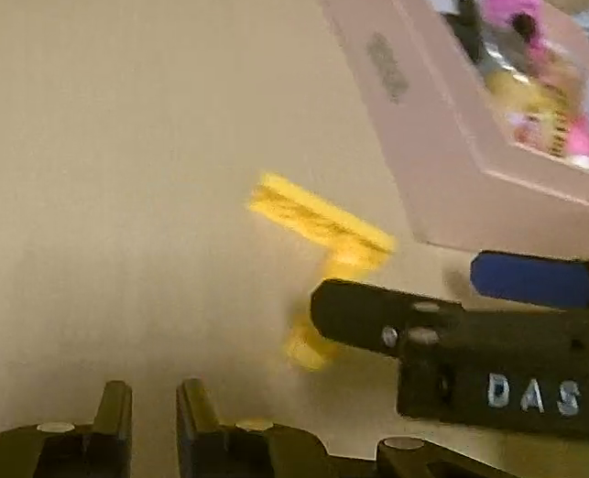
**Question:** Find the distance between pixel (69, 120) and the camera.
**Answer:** About 26.3 centimeters from the camera.

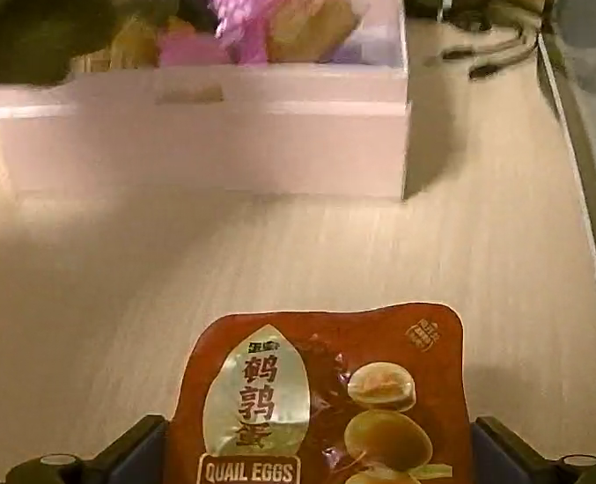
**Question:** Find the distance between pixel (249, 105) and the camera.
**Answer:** About 27.9 centimeters from the camera.

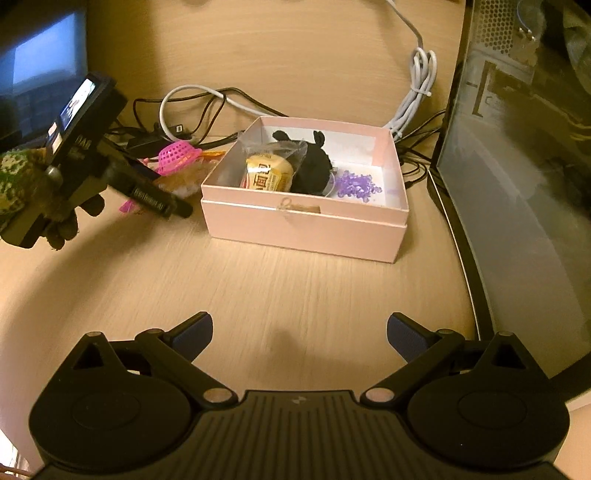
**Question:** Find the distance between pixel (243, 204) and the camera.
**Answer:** About 25.2 centimeters from the camera.

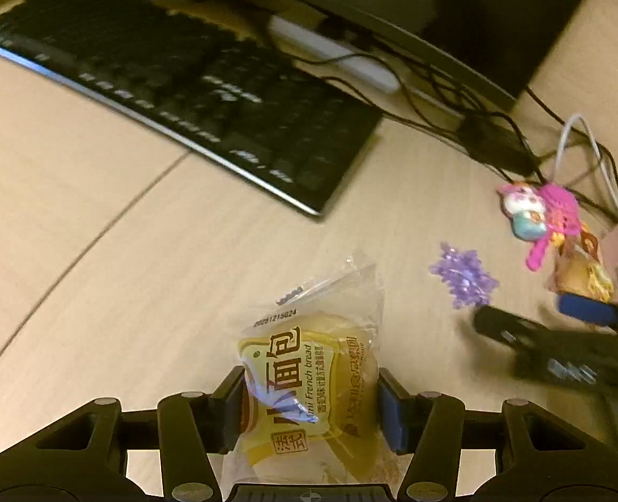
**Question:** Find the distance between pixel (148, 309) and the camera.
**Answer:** About 19.6 centimeters from the camera.

